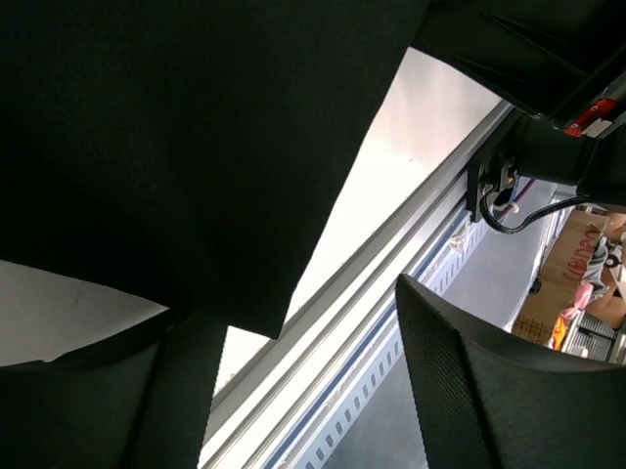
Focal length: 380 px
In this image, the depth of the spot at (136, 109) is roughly 0.100 metres.
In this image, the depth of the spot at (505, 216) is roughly 0.462 metres.
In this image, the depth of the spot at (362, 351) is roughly 0.273 metres.
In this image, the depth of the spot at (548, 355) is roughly 0.074 metres.
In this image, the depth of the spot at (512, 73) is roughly 0.169 metres.
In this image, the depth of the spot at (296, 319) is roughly 0.206 metres.
